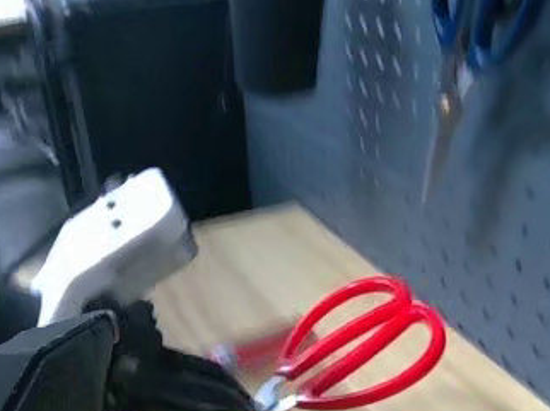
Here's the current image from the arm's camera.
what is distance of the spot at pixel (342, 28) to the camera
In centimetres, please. Roughly 53.5 cm from the viewpoint.
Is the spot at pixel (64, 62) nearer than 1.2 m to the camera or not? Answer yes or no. Yes
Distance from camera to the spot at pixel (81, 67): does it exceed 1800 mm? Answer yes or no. No
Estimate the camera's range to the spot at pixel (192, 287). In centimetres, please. Roughly 56.7 cm from the viewpoint.
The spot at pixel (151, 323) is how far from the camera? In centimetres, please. Estimated at 29.4 cm.
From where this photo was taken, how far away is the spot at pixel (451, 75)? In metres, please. That's 0.360 m.
